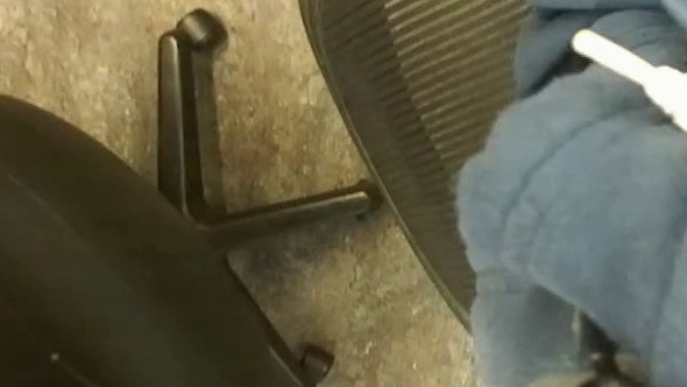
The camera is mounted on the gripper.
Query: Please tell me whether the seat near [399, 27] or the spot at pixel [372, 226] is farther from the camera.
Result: The spot at pixel [372, 226].
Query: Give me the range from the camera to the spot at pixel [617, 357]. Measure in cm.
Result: Roughly 13.6 centimeters.
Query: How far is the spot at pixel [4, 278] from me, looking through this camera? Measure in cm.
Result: Roughly 75.8 centimeters.
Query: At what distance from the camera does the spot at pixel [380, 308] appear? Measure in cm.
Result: Roughly 138.2 centimeters.
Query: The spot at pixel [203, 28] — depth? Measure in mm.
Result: Roughly 1297 millimeters.
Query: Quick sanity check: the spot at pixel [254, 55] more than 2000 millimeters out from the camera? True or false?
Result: False.
